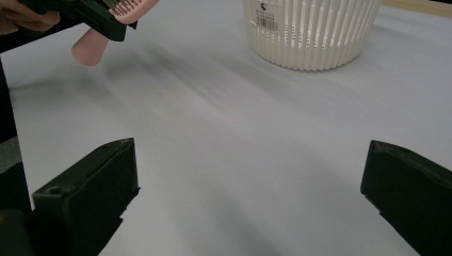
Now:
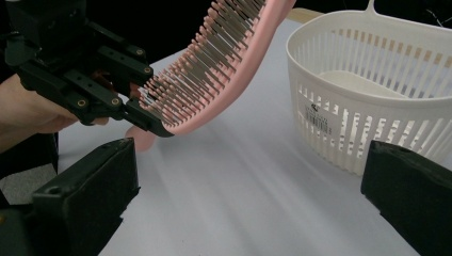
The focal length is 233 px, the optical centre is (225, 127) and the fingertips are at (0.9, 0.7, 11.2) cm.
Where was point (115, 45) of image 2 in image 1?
out of view
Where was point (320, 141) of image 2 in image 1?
[269, 42]
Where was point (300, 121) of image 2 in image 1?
[252, 32]
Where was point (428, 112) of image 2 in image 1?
out of view
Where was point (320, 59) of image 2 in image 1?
out of view
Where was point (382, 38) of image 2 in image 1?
out of view
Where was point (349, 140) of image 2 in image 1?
[291, 29]
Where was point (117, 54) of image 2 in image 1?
out of view
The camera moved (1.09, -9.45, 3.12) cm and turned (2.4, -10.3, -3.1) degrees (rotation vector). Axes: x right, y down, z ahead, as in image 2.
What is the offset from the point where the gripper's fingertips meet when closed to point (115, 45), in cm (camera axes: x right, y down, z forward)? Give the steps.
Match in image 1: out of view, so can't triangulate
Estimated depth ≈ 19.9 cm
Right of the camera = (x - centre x) × depth / focal length = (115 - 225) × 19.9 / 233 = -9.4 cm
Down from the camera = (y - centre y) × depth / focal length = (45 - 127) × 19.9 / 233 = -7.0 cm
Offset = (right, down, depth) - fingertips = (-9.4, -7.0, 19.9) - (0.9, 0.7, 11.2) = (-10.3, -7.7, 8.7) cm
Would closing now pinch that exact spot? no
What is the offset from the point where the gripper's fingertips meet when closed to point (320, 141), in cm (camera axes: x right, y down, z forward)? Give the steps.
Match in image 1: (269, 42)
Lens distortion: small
Corrected for the turn = (269, 42) rotated by (-2.4, 10.3, 3.1) degrees = (318, 52)
Parallax in y = 52 - 141 = -89 px
Pixels from centre = 52 - 127 = -75 px
Depth = (focal length × move down - pixels from centre × move ahead) / parallax = (233 × (-9.45) - (-75) × 3.12) / (-89) = (-2201.85 - (-234)) / (-89) = -1967.85 / (-89) = 22.1 cm
Right of the camera = (x - centre x) × depth / focal length = (320 - 225) × 22.1 / 233 = 9.0 cm
Down from the camera = (y - centre y) × depth / focal length = (141 - 127) × 22.1 / 233 = 1.3 cm
Offset = (right, down, depth) - fingertips = (9.0, 1.3, 22.1) - (0.9, 0.7, 11.2) = (8.1, 0.6, 10.9) cm
Would closing now pinch that exact spot? no
